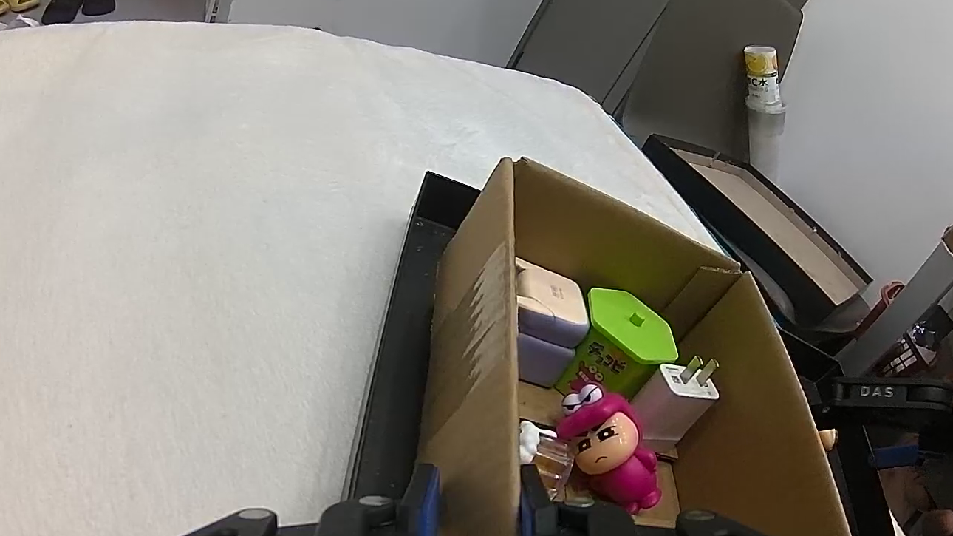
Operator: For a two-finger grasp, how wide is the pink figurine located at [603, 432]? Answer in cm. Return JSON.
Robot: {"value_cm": 3.2}
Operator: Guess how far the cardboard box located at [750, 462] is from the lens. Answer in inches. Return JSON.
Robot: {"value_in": 9.4}
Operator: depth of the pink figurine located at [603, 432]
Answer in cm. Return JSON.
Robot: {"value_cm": 24.1}
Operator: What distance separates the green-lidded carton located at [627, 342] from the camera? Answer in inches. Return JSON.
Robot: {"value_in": 10.2}
